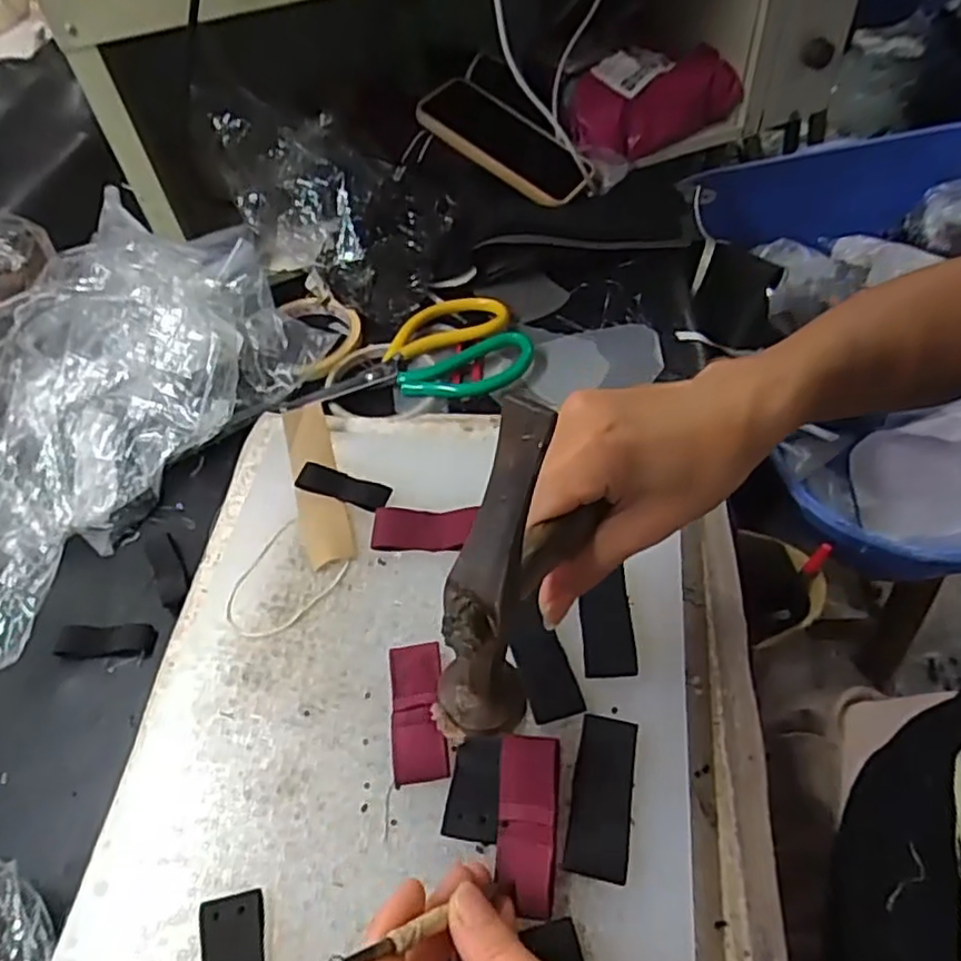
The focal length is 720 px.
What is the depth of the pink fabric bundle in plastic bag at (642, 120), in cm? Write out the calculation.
Opposite edges: (573, 140), (727, 61)
True size ≈ 17.0 cm
Apparent size = √((727 − 573)² + (140 − 61)²) = 173 px
Depth = focal length × true size ÷ apparent size = 720 × 17.0 ÷ 173 = 70.8 cm
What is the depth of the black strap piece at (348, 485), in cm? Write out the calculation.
Opposite edges: (298, 473), (387, 502)
True size ≈ 5.6 cm
Apparent size = √((387 − 298)² + (502 − 473)²) = 94 px
Depth = focal length × true size ÷ apparent size = 720 × 5.6 ÷ 94 = 42.9 cm
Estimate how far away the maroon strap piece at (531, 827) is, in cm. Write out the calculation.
Opposite edges: (530, 735), (522, 917)
True size ≈ 7.6 cm
Apparent size = √((530 − 522)² + (917 − 735)²) = 182 px
Depth = focal length × true size ÷ apparent size = 720 × 7.6 ÷ 182 = 30.1 cm
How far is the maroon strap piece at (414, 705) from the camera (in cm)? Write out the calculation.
Opposite edges: (410, 645), (423, 782)
True size ≈ 6.6 cm
Apparent size = √((423 − 410)² + (782 − 645)²) = 138 px
Depth = focal length × true size ÷ apparent size = 720 × 6.6 ÷ 138 = 34.4 cm
